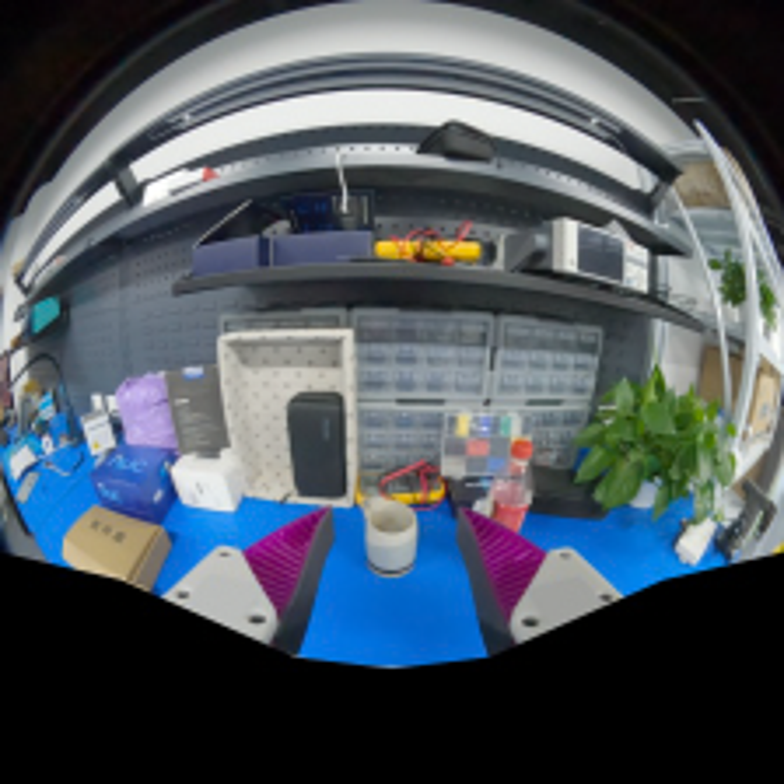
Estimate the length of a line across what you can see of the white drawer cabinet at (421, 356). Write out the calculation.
True size ≈ 17.4 cm
Edge pixels: (421, 313), (421, 400)
Apparent size = 400 - 313 = 87 px
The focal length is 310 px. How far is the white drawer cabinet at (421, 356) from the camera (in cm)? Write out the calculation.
Depth = focal length · true size / apparent size = 310 · 17.4 / 87 = 62.0 cm
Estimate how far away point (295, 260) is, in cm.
49.7
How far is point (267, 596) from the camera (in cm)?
6.8
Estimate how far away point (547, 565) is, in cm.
8.2
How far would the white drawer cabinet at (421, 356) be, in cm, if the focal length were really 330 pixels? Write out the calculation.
Depth = focal length · true size / apparent size = 330 · 17.4 / 87 = 66.0 cm
